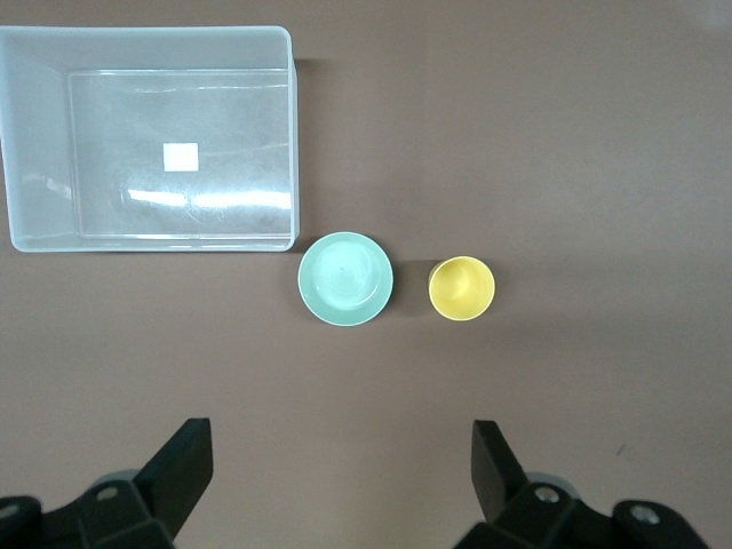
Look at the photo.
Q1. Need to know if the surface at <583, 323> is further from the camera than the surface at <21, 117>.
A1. yep

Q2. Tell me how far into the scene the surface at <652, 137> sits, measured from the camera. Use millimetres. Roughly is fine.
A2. ~581 mm

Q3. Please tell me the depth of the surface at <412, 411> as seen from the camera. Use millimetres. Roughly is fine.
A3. ~621 mm

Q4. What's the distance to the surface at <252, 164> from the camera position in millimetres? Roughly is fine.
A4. ~582 mm

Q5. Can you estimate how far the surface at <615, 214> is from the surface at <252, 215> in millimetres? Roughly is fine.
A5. ~487 mm

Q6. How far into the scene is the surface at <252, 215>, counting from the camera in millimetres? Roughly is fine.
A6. ~590 mm

